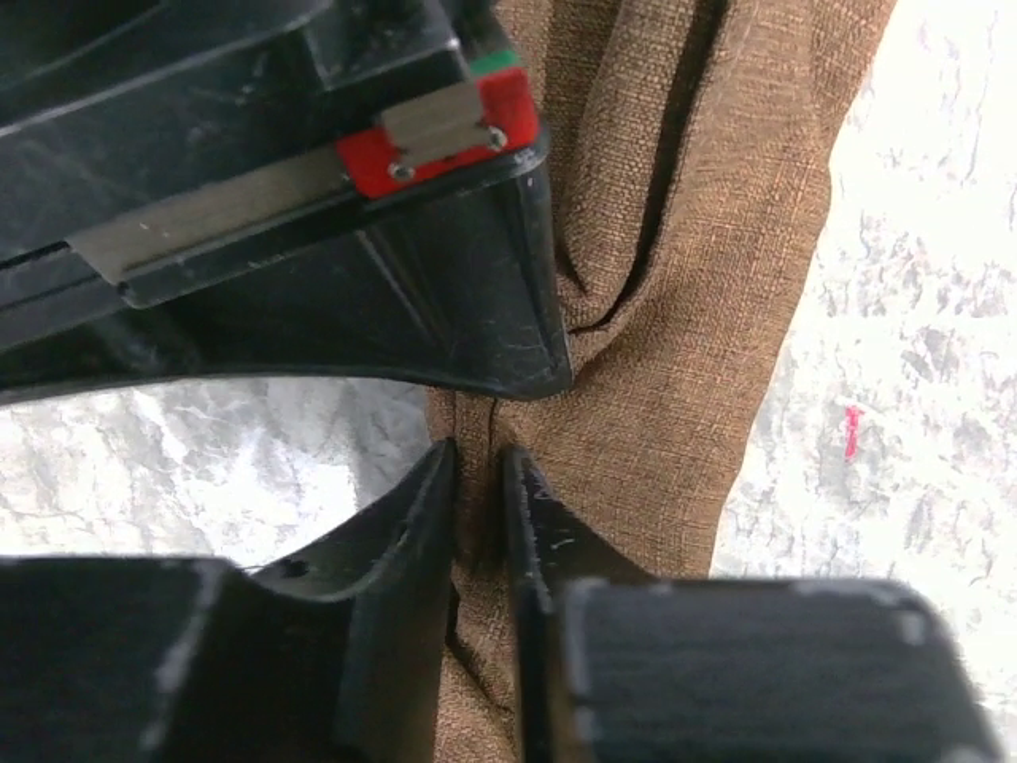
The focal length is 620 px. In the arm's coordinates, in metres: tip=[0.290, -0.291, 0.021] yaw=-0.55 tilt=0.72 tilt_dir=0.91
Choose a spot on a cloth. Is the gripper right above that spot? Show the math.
Cloth: at (696, 112)
Going straight down, the gripper lands at: (481, 459)
Offset right in the picture ≈ 0.038 m
Offset up in the picture ≈ 0.074 m
Picture right, in the arm's axes = (cos(yaw), sin(yaw)) = (cos(-0.55), sin(-0.55)) = (0.853, -0.523)
Picture up, in the arm's axes = (-sin(yaw), cos(yaw)) = (0.523, 0.853)
Move = offset right * picture right + offset up * picture up = 0.038 * (0.853, -0.523) + 0.074 * (0.523, 0.853) = (0.071, 0.043) m
Goal = tip + move = (0.290, -0.291) + (0.071, 0.043) = (0.361, -0.248) m
Distance to move = sqrt(0.071^2 + 0.043^2) = 0.083 m
Lined up (within 0.02 m)? 0.083 >= 0.02, so no
